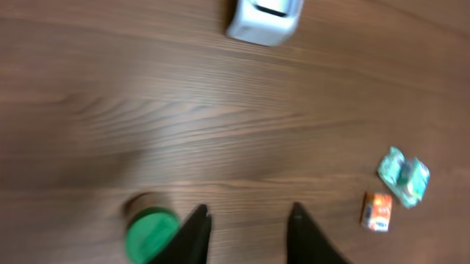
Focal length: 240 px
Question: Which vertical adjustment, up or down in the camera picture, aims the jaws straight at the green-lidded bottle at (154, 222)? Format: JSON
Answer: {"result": "down"}

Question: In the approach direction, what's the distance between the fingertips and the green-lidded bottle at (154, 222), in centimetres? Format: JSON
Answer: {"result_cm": 12.3}

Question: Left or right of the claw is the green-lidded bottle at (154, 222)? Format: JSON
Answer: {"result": "left"}

